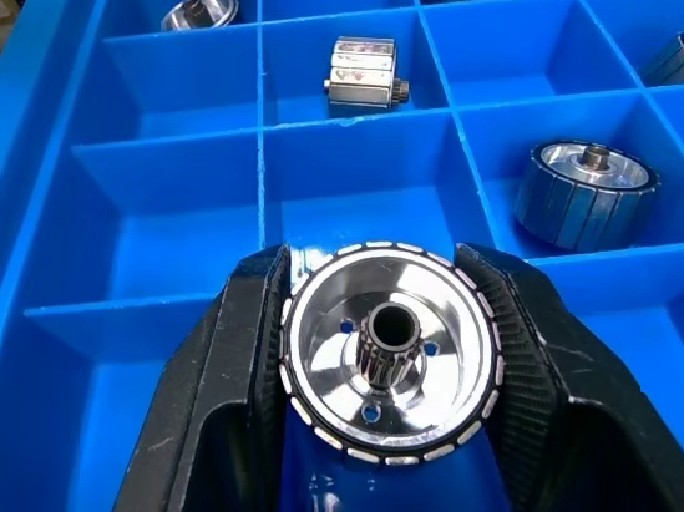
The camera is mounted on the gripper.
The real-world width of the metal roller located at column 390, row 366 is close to 0.034 m.
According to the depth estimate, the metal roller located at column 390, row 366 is 0.073 m from the camera.
